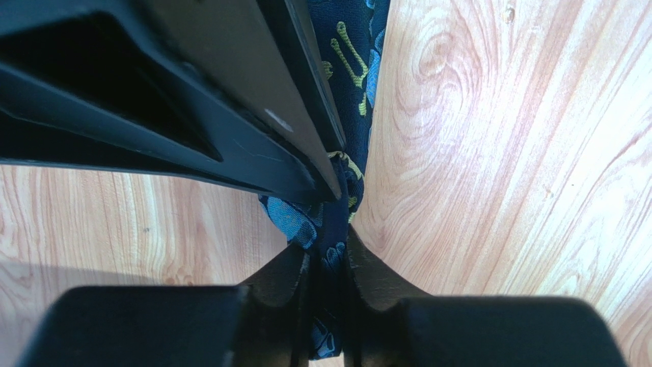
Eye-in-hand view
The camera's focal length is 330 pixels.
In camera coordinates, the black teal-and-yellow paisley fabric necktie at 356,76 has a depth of 11.2 centimeters.
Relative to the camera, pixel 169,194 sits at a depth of 15.5 centimeters.
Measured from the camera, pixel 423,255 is 15.6 centimeters away.
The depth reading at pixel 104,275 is 18.5 centimeters.
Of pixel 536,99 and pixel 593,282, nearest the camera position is pixel 536,99.
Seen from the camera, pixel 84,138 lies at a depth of 6.8 centimeters.
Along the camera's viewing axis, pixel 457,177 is 13.6 centimeters out.
